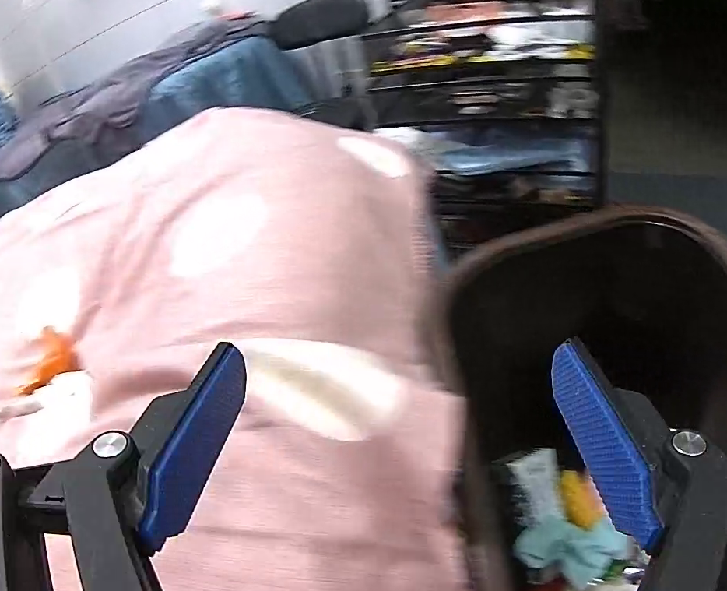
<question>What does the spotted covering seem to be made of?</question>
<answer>Woven fabric.</answer>
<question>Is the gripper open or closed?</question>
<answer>It's open.</answer>
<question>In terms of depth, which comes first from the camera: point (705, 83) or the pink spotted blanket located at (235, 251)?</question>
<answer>pink spotted blanket located at (235, 251)</answer>
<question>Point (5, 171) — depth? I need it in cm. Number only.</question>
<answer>127</answer>
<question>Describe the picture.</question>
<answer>An open gripper with blue pads hovers over a pink cloth with white spots, beside a dark bin holding colourful items, with a cluttered black shelf rack behind.</answer>
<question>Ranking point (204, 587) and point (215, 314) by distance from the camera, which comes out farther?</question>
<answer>point (215, 314)</answer>
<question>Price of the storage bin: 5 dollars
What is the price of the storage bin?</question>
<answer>5 dollars</answer>
